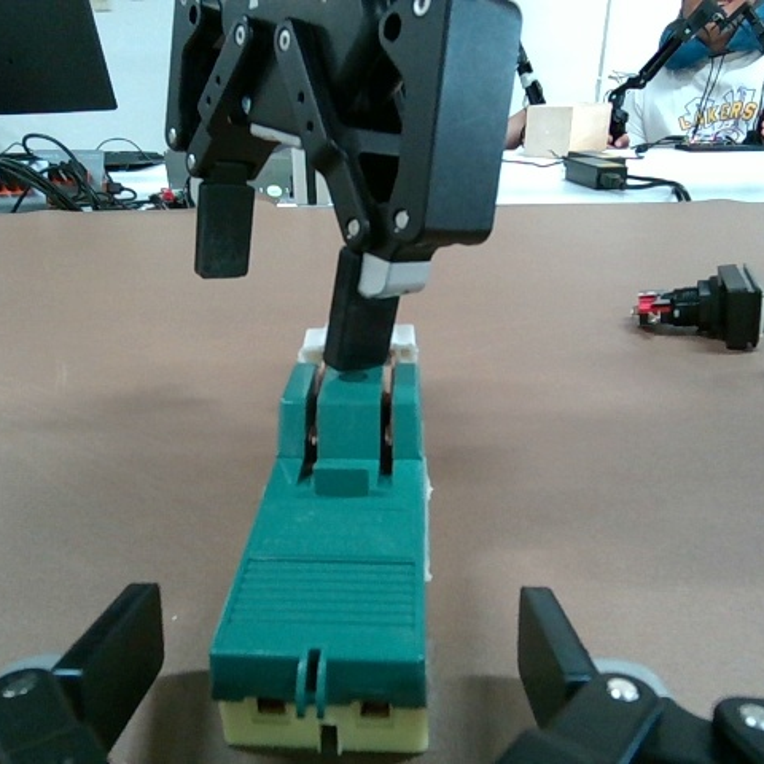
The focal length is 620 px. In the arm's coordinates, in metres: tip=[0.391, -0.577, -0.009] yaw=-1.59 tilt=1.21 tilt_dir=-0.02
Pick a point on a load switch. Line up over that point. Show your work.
Load switch: pixel (325, 591)
Spot straight below the gripper: (340, 621)
Gap right in the image ≈ -0.001 m
Gap up in the image ≈ -0.020 m (measured in the arm's xy plane; from this camera angle, the point appears above the landing spot)
Image right, in the arm's axes = (cos(yaw), sin(yaw)) = (cos(-1.59), sin(-1.59)) = (-0.019, -1.000)
Image up, in the arm's axes = (-sin(yaw), cos(yaw)) = (1.000, -0.019)
Move = gap right × image right + gap up × image up = -0.001 × (-0.019, -1.000) + (-0.020) × (1.000, -0.019) = (-0.020, 0.001) m
Target = tip + move = (0.391, -0.577) + (-0.020, 0.001) = (0.371, -0.576) m
Distance to move = √((-0.020)² + 0.001²) = 0.02002 m
Lined up before moving (within 0.02 m)? 0.02002 ≥ 0.02, so no
